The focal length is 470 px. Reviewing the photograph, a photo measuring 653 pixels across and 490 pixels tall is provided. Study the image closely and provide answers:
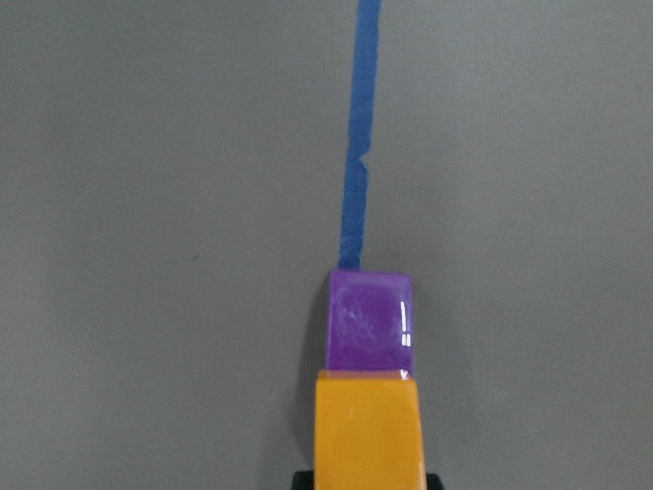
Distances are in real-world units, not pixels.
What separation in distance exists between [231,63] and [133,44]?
4.2 cm

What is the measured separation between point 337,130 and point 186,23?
0.08 m

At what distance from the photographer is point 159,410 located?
0.20m

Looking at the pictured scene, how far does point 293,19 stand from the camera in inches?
7.76

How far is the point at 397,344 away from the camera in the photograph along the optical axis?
0.18 meters

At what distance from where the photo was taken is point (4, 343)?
199mm

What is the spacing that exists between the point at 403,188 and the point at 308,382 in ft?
0.30

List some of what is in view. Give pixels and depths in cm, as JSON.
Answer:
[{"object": "orange trapezoid", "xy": [367, 434], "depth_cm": 14.4}]

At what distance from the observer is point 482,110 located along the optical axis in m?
0.20

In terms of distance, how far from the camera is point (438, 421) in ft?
0.65

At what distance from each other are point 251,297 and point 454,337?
87 millimetres

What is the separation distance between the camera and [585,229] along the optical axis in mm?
198

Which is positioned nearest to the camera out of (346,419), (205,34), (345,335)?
(346,419)

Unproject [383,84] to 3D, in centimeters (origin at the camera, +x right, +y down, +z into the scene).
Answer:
(2.3, -6.7, 19.7)

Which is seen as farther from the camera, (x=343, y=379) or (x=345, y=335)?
(x=345, y=335)

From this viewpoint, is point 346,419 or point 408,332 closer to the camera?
point 346,419

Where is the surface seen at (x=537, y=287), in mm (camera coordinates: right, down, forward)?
(88, 18, 198)

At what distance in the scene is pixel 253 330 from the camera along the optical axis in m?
0.20
